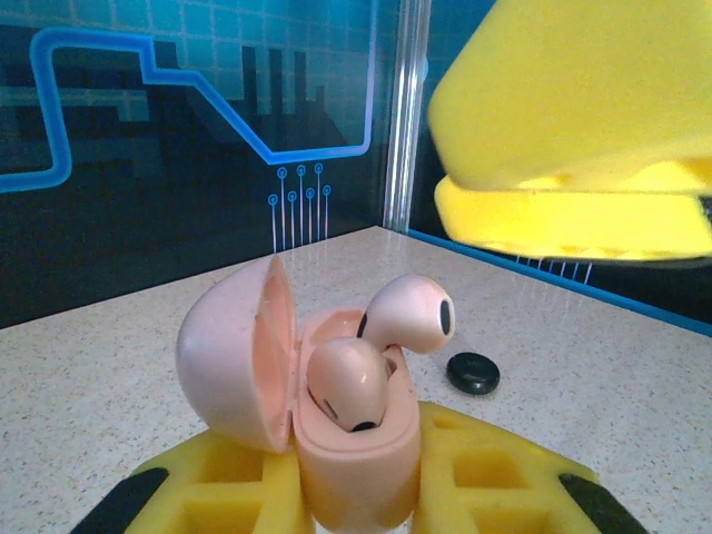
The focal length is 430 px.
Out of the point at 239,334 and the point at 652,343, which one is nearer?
the point at 239,334

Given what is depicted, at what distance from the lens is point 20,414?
13.52 inches

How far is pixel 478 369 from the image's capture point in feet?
1.302

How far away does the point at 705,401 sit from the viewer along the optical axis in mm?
400

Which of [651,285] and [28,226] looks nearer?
[28,226]

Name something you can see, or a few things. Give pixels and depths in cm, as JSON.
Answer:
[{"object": "pink charging case", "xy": [356, 468], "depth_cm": 6.0}, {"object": "speckled tabletop", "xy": [623, 379], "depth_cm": 42.3}]

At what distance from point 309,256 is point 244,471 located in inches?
24.46

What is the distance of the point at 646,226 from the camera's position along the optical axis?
0.094 meters

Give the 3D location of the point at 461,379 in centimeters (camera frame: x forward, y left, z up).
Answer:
(39.2, -9.5, -10.3)

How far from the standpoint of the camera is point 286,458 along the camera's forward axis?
6.5cm

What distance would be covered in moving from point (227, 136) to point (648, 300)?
0.625 meters

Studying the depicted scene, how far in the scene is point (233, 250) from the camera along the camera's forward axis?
2.094 ft

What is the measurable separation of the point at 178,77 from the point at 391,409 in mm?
557

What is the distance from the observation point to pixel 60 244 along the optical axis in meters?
0.476

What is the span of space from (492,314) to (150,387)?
1.270ft

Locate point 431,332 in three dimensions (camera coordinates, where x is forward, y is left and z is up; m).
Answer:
(0.078, -0.014, -0.012)

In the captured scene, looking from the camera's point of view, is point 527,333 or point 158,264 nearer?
point 527,333

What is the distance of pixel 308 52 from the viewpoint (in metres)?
0.635
